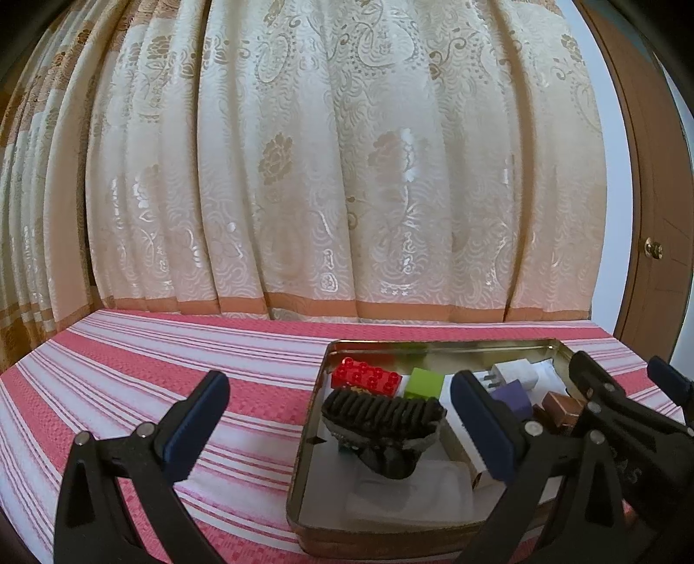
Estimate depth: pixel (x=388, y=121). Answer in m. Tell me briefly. Pixel (x=388, y=121) sits 0.321 metres from the camera.
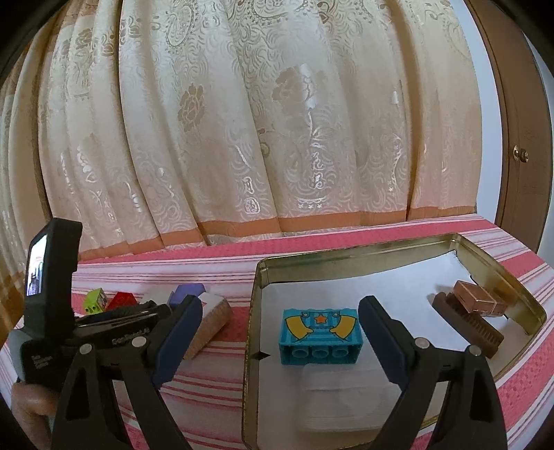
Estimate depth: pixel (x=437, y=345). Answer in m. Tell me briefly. Pixel (x=437, y=345) sits 0.141 metres from the camera.
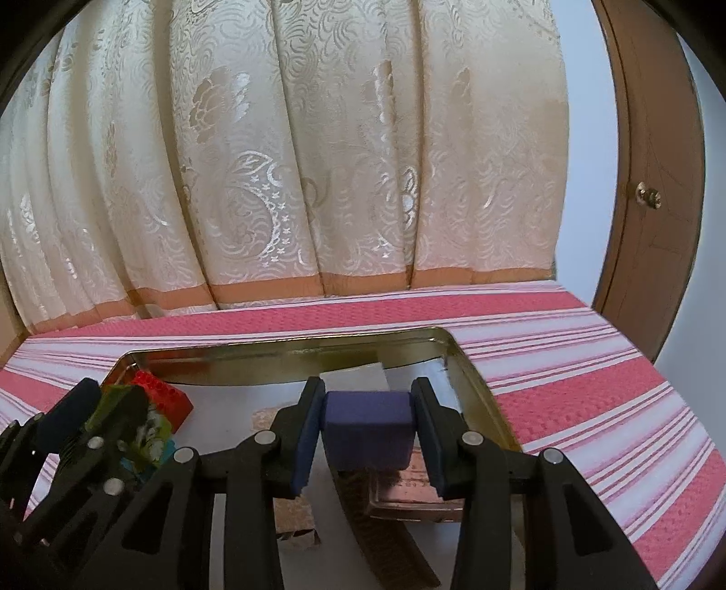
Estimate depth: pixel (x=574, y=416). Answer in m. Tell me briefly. Pixel (x=574, y=416) sits 0.176 metres from the camera.
